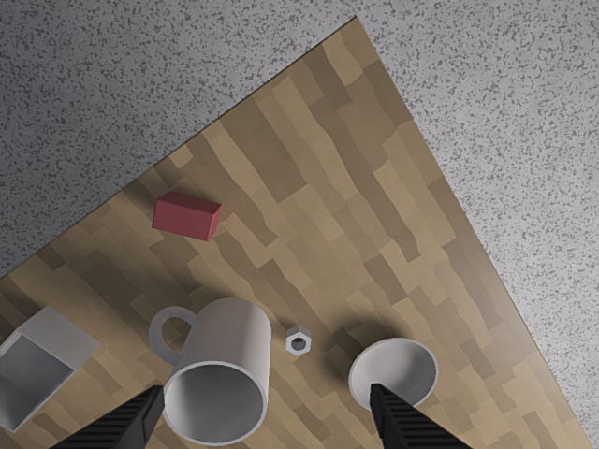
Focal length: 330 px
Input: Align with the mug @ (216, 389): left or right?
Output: Going by the photo, left.
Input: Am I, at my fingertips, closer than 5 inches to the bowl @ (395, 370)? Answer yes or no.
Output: no
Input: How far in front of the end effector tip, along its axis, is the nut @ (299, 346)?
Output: The nut @ (299, 346): 7.4 inches.
